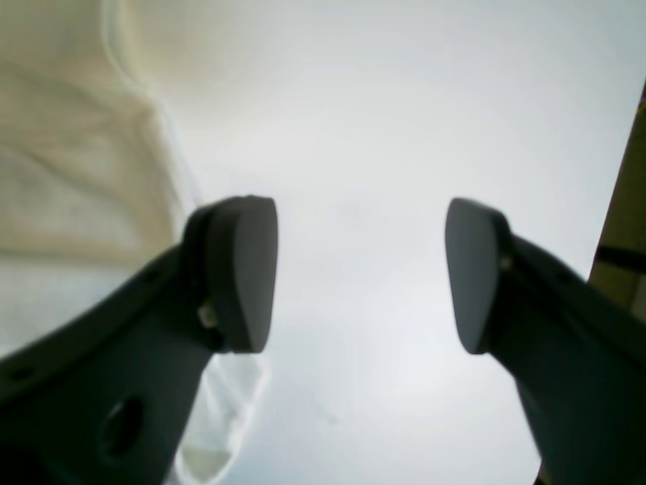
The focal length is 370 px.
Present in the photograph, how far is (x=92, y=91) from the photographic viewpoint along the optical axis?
0.172 metres

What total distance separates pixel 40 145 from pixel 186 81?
0.068 metres

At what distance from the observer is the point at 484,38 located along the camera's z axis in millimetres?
203

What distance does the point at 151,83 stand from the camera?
17.6cm

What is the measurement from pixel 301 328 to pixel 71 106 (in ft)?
0.488

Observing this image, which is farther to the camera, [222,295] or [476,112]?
[476,112]

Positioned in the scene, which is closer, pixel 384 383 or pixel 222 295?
pixel 222 295

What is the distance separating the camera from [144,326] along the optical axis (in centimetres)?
7.0

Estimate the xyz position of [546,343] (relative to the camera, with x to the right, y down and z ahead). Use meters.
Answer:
(0.042, 0.019, 0.065)

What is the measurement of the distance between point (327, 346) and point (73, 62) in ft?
0.593

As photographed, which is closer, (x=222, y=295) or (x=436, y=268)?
(x=222, y=295)

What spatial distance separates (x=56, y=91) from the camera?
170 millimetres

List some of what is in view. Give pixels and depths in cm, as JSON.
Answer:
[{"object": "shirt", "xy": [29, 169], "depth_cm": 17.2}]

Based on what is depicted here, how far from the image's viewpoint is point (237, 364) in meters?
0.204

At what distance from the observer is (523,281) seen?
0.234 feet

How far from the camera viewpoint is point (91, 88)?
0.564ft

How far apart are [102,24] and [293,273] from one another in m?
0.140

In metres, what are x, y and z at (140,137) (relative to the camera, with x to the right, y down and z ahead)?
(-0.083, -0.048, 0.179)
